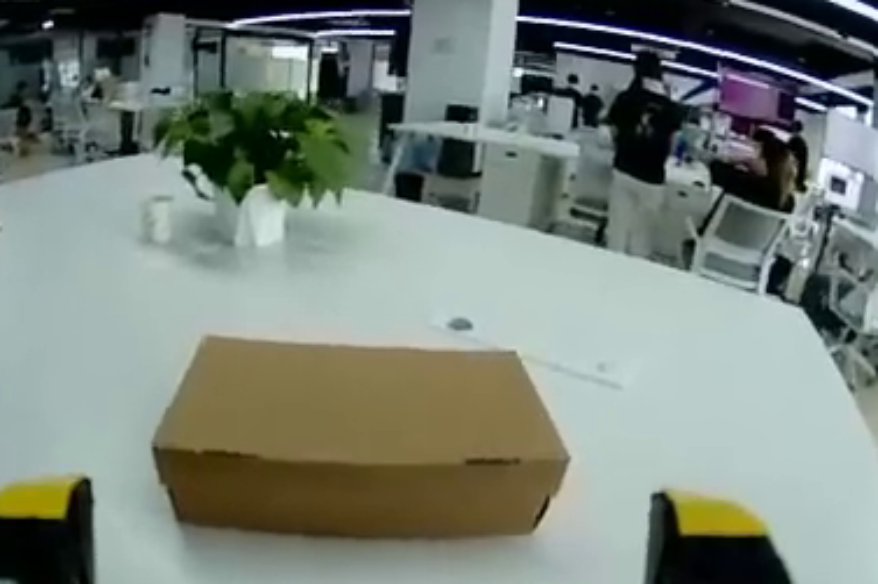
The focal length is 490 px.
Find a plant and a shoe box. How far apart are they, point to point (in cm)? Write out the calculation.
Plant: at (252, 157), depth ~ 82.6 cm
Shoe box: at (359, 433), depth ~ 33.0 cm
Gap in the image plane ~ 36.2 cm
Depth gap = 82.6 - 33.0 = 49.6 cm
Total distance = sqrt(gap in the image plane**2 + depth gap**2) = sqrt(36.2**2 + 49.6**2) = 61.4 cm
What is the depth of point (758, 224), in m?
2.031
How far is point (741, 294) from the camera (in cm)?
88.9
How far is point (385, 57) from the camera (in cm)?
606.0
